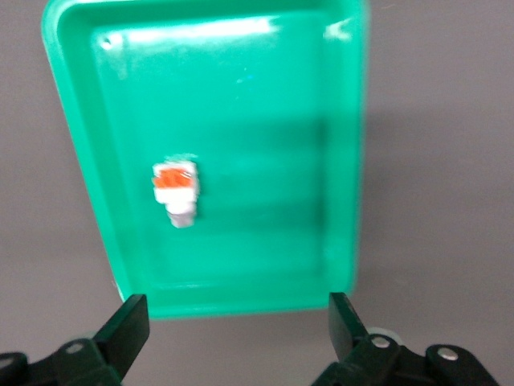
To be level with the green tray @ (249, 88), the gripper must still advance 0.14 m.
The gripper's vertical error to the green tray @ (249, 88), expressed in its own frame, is 0.15 m up.
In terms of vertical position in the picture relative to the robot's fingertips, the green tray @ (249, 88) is further up.
